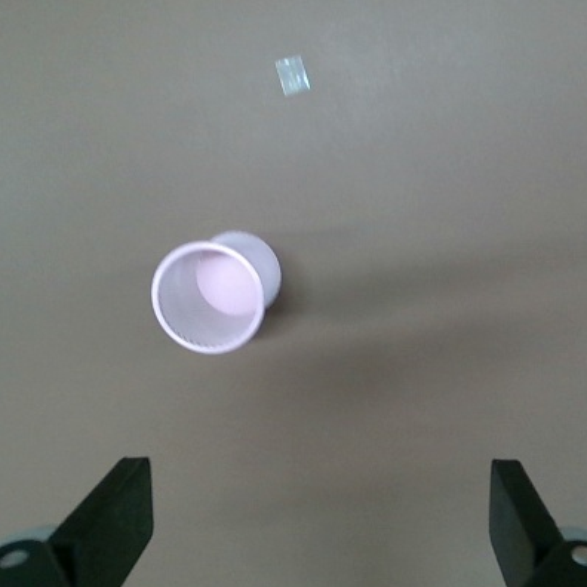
The straight-line distance between the gripper tips and the pink cup at <214, 295> is 39.9 centimeters.
